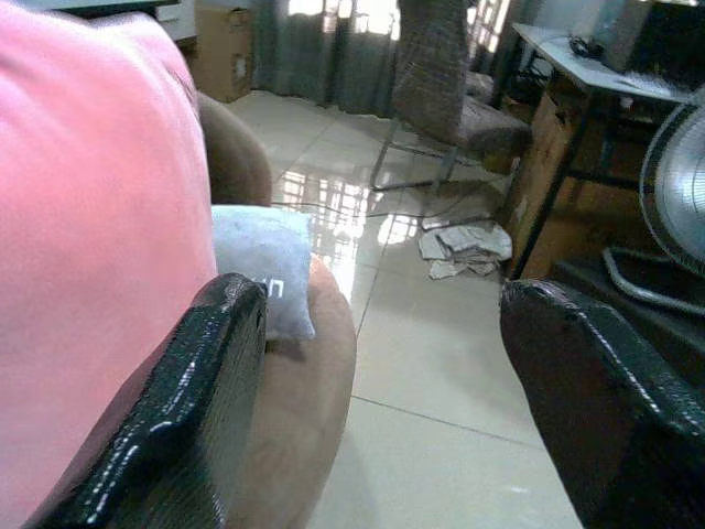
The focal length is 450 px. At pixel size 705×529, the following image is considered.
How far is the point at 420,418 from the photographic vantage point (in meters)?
1.005

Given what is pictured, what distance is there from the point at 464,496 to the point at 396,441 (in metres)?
0.167

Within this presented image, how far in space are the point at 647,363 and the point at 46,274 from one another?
0.683 ft

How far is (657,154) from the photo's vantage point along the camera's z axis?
92.5 cm

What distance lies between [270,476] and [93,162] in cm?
39.6

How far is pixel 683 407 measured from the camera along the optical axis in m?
0.059

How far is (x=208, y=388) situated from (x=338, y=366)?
0.607 m

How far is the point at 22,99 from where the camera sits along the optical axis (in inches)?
7.64

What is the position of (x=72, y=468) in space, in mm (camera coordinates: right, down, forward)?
(-38, 28, 61)

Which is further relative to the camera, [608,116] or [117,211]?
[608,116]

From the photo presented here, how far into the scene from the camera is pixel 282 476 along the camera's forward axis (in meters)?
0.498

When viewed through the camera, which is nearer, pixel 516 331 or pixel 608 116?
pixel 516 331

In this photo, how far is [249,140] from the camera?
84.0cm

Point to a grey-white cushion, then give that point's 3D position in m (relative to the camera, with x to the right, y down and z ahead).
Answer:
[259, 270], at (-0.113, 0.012, 0.546)

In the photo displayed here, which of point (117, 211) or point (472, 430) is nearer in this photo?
point (117, 211)

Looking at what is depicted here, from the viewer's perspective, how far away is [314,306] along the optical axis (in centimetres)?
69.5

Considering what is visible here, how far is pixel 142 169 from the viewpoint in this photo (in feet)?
0.781

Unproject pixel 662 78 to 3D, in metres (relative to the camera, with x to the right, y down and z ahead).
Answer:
(0.791, -0.465, 1.135)
